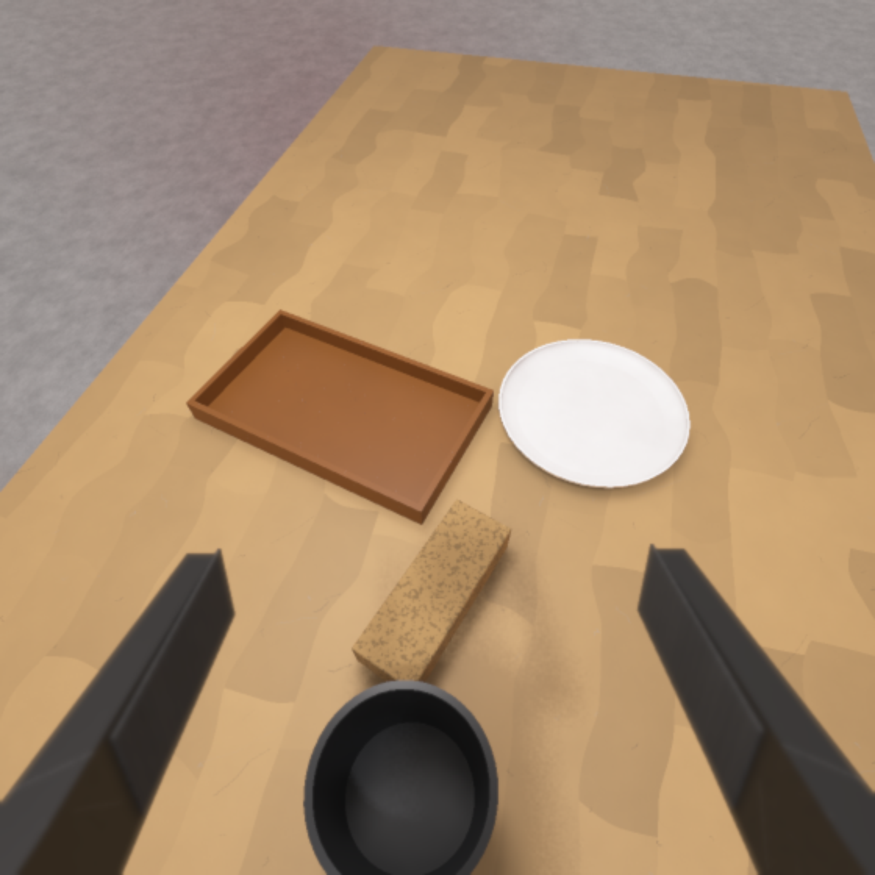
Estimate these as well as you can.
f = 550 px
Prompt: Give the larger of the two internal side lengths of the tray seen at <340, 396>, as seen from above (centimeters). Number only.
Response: 21.8

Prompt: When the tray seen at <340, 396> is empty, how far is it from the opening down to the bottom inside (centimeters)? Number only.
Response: 1.7

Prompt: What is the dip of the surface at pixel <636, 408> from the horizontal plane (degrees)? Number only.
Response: 0

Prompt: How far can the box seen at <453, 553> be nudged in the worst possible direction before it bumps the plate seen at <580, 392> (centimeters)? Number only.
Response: 6.8

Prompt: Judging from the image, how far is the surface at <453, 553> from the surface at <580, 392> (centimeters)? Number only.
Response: 20.6

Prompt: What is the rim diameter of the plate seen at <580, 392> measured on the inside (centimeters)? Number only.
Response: 15.7

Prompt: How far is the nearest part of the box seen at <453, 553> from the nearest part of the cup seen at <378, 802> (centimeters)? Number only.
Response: 0.7

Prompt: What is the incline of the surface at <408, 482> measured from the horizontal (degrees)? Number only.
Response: 0

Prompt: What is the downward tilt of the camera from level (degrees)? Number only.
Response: 54

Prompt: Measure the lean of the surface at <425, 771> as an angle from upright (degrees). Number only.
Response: 90

